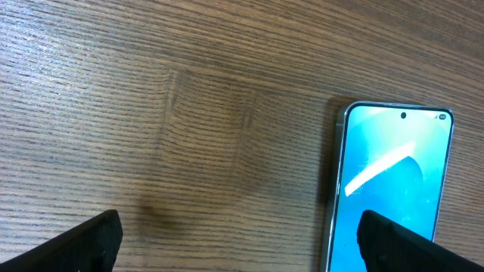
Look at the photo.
[request] Fingertips to the phone at x=394, y=136: how far in mm?
[reply] 96
